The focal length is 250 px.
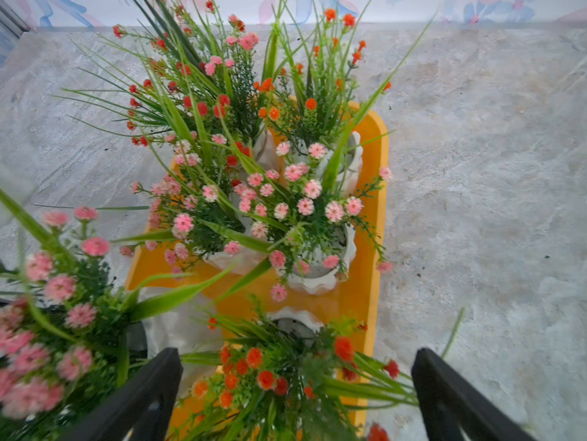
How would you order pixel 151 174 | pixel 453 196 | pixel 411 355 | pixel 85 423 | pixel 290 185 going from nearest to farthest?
pixel 85 423 → pixel 290 185 → pixel 411 355 → pixel 453 196 → pixel 151 174

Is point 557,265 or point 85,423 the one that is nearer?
point 85,423

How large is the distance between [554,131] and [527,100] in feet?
0.194

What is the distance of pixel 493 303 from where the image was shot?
286 mm

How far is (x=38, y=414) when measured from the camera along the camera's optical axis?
0.119 meters

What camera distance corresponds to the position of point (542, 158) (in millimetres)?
334

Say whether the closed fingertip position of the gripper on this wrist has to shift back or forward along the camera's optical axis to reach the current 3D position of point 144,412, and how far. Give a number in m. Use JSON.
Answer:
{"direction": "back", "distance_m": 0.030}

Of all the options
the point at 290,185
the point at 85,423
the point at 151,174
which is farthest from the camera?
the point at 151,174

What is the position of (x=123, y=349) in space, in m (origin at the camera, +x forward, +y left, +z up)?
(0.150, 0.101, -0.071)

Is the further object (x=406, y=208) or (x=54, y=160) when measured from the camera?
(x=54, y=160)

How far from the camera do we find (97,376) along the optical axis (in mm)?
136

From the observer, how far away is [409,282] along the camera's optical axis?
0.306 m

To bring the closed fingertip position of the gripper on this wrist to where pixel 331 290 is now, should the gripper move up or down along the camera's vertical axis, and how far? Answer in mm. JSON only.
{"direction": "down", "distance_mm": 31}

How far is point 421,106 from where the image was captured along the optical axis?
15.20 inches

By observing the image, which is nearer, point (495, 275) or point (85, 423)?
point (85, 423)

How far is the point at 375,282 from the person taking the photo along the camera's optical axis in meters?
0.243

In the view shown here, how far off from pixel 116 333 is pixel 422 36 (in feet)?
1.883

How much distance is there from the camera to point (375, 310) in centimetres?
23.6

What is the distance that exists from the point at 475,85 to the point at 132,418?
52.6cm

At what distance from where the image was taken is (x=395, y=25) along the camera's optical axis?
44.9cm

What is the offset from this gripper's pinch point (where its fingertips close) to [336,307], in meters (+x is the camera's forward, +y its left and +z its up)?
(0.204, -0.049, -0.048)

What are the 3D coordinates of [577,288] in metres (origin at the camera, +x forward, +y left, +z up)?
(0.279, -0.332, -0.074)

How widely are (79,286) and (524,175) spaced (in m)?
0.482

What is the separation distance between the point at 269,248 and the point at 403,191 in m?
0.243

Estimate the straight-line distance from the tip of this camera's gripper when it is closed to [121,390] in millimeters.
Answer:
57

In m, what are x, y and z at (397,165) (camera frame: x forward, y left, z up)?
(0.358, -0.153, 0.076)

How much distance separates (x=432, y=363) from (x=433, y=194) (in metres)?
0.301
